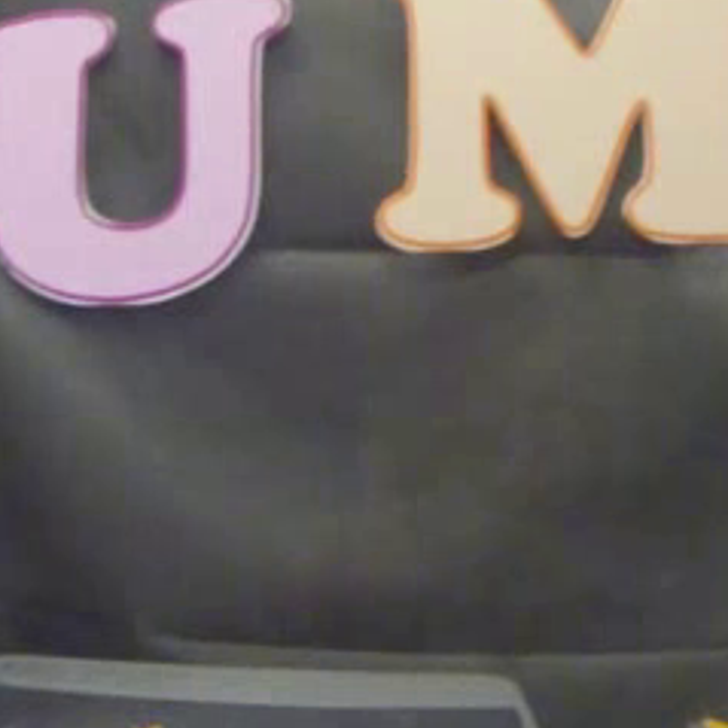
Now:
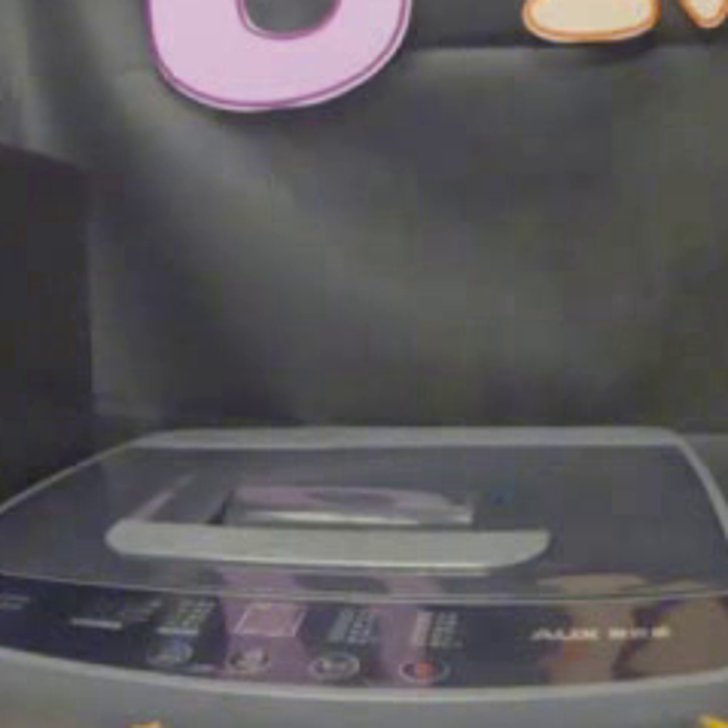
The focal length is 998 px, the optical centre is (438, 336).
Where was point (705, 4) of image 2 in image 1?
[572, 210]
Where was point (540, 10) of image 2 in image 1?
[395, 215]
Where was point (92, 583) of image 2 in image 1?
out of view
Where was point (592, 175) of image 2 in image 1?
[440, 386]
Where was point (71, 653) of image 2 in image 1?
out of view
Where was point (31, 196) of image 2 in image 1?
out of view
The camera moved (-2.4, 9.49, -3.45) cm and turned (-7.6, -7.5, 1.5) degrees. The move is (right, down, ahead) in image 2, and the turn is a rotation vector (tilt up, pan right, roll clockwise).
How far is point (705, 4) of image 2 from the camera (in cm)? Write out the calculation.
In image 1: (572, 210)
Lens distortion: too large to triangulate
Depth by eye: about 79.2 cm
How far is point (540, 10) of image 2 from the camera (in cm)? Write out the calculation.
In image 1: (395, 215)
Lens distortion: too large to triangulate
Depth by eye: about 81.5 cm
